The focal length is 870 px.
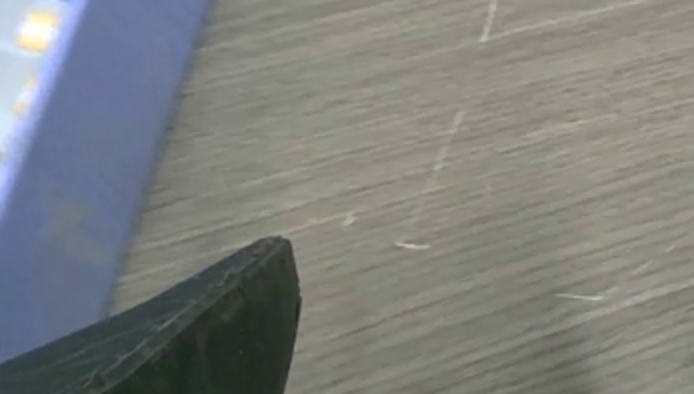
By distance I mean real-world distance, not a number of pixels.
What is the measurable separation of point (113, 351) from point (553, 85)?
0.584ft

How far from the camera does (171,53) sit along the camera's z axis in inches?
9.67

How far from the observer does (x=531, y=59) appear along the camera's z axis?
256 millimetres

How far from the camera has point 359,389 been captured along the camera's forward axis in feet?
0.74

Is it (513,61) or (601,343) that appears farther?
(513,61)

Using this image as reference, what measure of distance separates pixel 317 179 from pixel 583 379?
91 millimetres

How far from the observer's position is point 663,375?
217mm

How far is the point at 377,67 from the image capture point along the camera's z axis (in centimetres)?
25.9

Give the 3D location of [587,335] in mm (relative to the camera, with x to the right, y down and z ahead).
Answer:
(64, 37, 223)

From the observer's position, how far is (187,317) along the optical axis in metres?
0.12

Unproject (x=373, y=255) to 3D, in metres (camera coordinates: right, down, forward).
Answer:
(0.008, 0.016, 0.237)

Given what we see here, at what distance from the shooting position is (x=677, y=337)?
0.22 m

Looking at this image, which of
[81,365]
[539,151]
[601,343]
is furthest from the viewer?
[539,151]

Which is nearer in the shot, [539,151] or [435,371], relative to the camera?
[435,371]

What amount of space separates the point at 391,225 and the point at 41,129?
0.305 ft

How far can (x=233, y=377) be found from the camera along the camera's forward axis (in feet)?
0.42

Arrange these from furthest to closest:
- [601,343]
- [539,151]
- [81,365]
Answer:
1. [539,151]
2. [601,343]
3. [81,365]

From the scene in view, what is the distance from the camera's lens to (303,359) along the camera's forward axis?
0.23m

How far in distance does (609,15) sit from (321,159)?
0.328ft

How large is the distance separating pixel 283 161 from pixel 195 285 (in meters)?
0.12

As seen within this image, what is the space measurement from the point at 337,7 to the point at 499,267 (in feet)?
0.31

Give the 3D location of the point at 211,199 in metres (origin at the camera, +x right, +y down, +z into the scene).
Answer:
(-0.035, 0.000, 0.248)

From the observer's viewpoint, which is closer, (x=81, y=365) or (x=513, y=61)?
(x=81, y=365)
